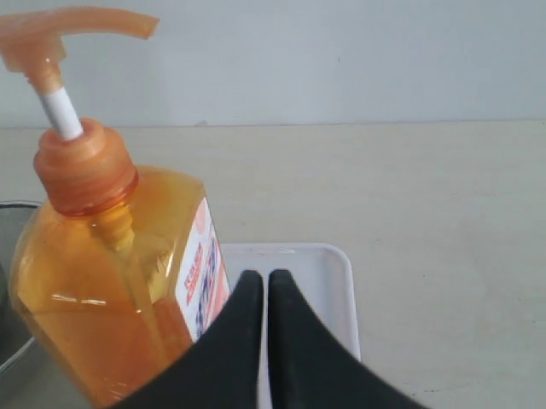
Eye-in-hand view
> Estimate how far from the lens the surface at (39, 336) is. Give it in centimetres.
Roughly 19.1 cm from the viewpoint.
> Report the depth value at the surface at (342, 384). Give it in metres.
I'd say 0.065 m.
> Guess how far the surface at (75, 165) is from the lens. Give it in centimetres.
Roughly 16.9 cm from the viewpoint.
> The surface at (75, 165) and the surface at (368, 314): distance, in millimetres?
It comes to 300 mm.
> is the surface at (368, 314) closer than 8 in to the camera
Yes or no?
No.
